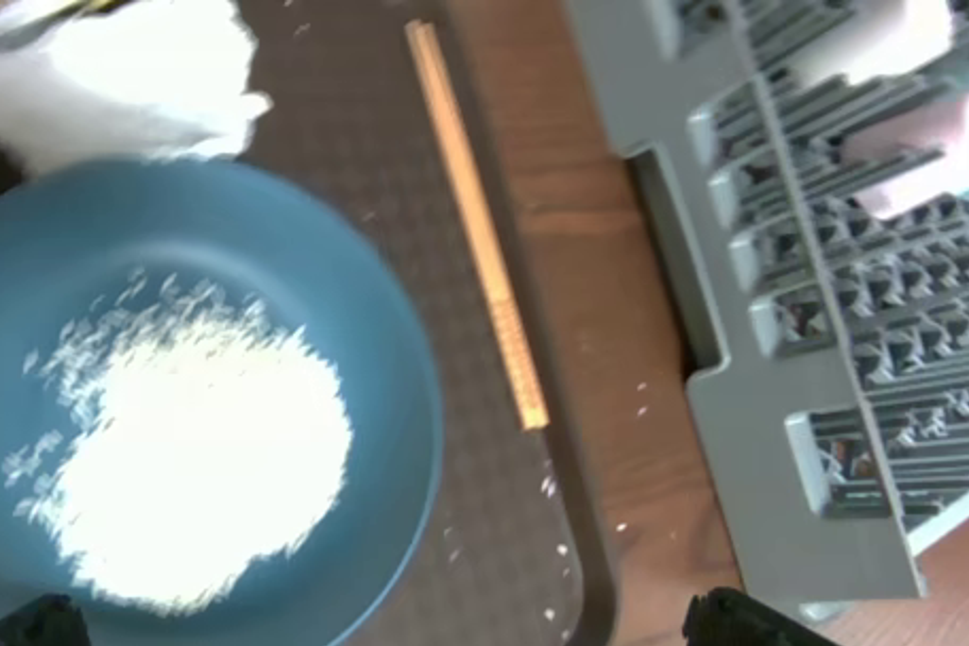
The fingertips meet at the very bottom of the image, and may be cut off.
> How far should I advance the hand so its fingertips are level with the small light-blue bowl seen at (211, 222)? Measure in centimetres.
22.0 centimetres
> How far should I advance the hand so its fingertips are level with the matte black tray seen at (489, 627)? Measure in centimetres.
18.8 centimetres
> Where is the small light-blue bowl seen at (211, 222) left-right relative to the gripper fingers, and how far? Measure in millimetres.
72 millimetres left
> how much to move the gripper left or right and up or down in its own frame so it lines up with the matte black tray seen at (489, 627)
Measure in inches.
2.1 inches right, 7.5 inches down
